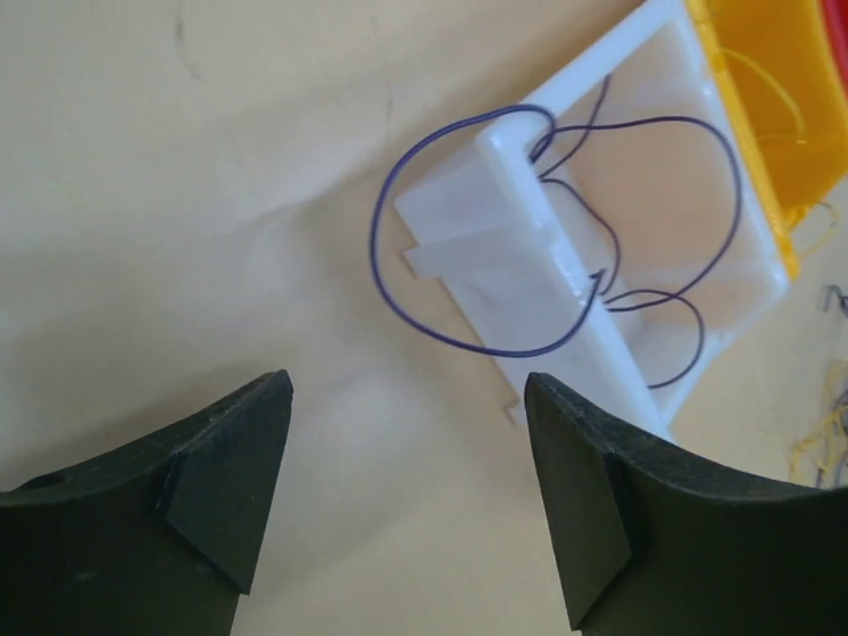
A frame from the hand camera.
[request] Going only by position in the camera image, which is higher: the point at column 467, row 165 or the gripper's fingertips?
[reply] the point at column 467, row 165
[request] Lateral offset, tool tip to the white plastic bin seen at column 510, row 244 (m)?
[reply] right by 0.033
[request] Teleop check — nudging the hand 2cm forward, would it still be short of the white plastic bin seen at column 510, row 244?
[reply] yes
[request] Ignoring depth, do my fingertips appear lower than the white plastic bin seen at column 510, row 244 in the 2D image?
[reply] yes
